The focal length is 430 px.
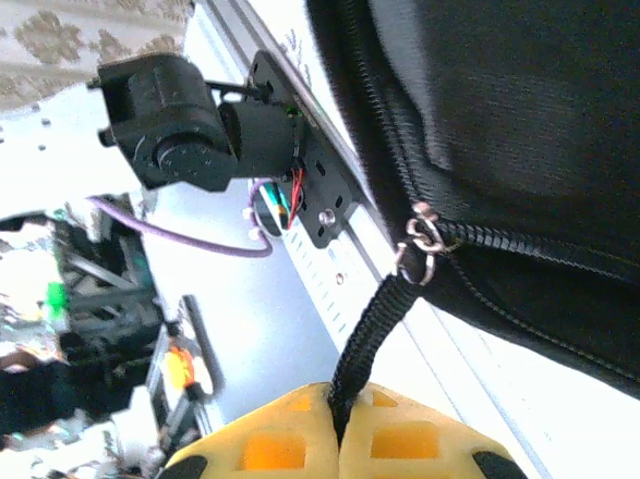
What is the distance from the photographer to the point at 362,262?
1.067 feet

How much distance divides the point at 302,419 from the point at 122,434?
37.20 inches

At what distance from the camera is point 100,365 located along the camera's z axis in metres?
2.584

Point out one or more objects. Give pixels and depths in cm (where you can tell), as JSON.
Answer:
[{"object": "black webbing pull strap", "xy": [373, 330]}, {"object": "small metal ring", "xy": [423, 245]}, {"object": "silver rail", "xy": [309, 277], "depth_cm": 38.9}, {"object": "purple cable", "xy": [189, 241]}, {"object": "black motor housing", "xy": [178, 134], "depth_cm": 28.0}]

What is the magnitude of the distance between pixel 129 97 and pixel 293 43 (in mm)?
157

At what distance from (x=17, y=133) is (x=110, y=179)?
0.192 feet

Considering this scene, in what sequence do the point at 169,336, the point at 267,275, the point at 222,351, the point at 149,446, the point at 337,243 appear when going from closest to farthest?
1. the point at 337,243
2. the point at 267,275
3. the point at 222,351
4. the point at 169,336
5. the point at 149,446

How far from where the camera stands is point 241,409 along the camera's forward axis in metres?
0.557

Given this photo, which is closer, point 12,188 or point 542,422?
point 542,422

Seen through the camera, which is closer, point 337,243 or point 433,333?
point 433,333

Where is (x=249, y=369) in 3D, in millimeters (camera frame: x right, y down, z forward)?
(-87, 160, 523)

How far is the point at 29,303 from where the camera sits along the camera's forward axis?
9.686ft

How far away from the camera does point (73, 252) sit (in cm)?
336.1

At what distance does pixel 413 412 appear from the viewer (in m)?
0.074

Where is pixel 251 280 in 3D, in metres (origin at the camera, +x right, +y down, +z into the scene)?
(-0.079, 0.047, 0.491)

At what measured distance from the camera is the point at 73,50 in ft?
1.797

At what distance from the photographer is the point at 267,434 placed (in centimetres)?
7.0

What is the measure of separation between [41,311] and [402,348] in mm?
3316
